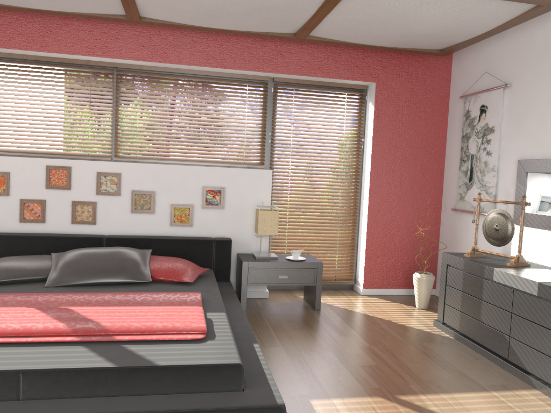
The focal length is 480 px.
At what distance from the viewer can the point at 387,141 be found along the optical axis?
4717 mm

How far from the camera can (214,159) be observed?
4.64 metres

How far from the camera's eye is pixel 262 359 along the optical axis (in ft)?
8.21

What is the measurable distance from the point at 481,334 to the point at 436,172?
6.55 ft

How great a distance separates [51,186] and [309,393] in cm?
282

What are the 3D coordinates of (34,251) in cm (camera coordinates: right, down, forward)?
(-197, 37, 389)

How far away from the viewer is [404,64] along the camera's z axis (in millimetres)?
4695

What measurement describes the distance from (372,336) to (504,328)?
2.99 feet

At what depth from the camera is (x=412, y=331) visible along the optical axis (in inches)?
145

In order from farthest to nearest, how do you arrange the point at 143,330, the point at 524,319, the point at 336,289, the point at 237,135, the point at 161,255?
the point at 336,289
the point at 237,135
the point at 161,255
the point at 524,319
the point at 143,330

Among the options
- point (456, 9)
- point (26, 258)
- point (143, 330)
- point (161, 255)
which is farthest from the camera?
point (161, 255)

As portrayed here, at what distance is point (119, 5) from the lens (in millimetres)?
3610

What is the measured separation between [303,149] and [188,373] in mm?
3092

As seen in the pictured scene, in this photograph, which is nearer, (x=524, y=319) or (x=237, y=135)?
(x=524, y=319)

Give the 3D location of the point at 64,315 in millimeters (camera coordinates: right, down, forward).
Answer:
(-1111, 578, 2517)

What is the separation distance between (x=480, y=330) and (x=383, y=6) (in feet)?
7.66

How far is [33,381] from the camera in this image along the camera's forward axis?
6.42 feet

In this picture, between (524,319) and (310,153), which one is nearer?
(524,319)

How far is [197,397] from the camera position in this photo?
205 centimetres

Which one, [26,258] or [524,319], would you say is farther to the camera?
[26,258]

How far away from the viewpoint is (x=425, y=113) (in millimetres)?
4775

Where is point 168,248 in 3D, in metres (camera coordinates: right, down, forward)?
(-0.92, 0.36, 4.10)

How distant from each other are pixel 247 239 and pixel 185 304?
1.55m
